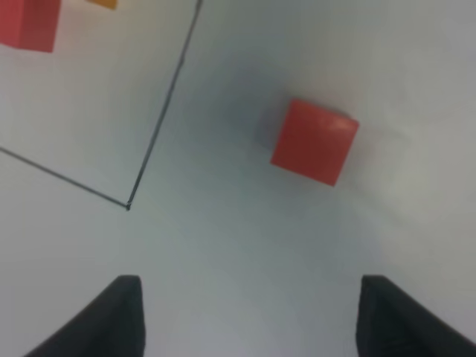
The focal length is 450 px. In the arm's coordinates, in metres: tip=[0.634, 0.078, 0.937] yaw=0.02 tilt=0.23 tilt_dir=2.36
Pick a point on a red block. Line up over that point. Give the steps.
Red block: at (316, 137)
Spot straight below the gripper: (287, 171)
Error right in the picture: about 0.016 m
Error up in the picture: about 0.021 m
Picture right, in the arm's axes = (cos(yaw), sin(yaw)) = (cos(0.02), sin(0.02)) = (1.000, 0.020)
Picture up, in the arm's axes = (-sin(yaw), cos(yaw)) = (-0.020, 1.000)
Move = error right * picture right + error up * picture up = 0.016 * (1.000, 0.020) + 0.021 * (-0.020, 1.000) = (0.016, 0.021) m
New position = tip + move = (0.634, 0.078) + (0.016, 0.021) = (0.650, 0.099) m
Length of the move = sqrt(0.016^2 + 0.021^2) = 0.026 m
Lined up before the move (within 0.02 m)? 0.026 >= 0.02, so no
